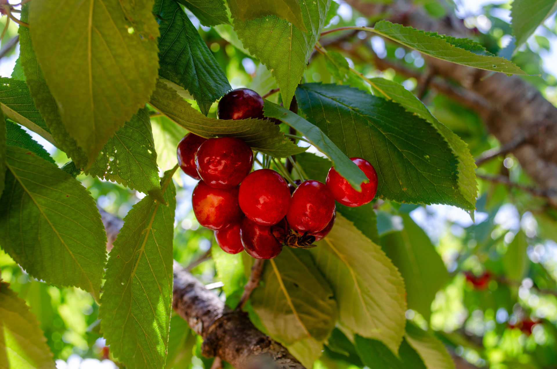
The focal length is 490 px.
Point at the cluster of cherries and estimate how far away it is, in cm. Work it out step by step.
Pixel: (260, 191)
Edges: (176, 150), (332, 226)
Size in the image = √((332 - 176)² + (226 - 150)²) = 174 px
Actual size ≈ 6.2 cm
Distance = focal length × actual size / size in the image = 490 × 6.2 / 174 = 17.5 cm
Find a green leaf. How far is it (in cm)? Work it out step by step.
Pixel: (385, 142)
Edges: (300, 85), (461, 204)
Size in the image = √((461 - 300)² + (204 - 85)²) = 200 px
Actual size ≈ 8.0 cm
Distance = focal length × actual size / size in the image = 490 × 8.0 / 200 = 19.6 cm
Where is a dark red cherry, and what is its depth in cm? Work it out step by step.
Pixel: (224, 162)
Edges: (195, 166), (253, 156)
Size in the image = √((253 - 195)² + (166 - 156)²) = 59 px
Actual size ≈ 2.0 cm
Distance = focal length × actual size / size in the image = 490 × 2.0 / 59 = 16.6 cm
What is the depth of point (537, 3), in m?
0.251
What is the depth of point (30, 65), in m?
0.162
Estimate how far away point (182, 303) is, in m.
0.290
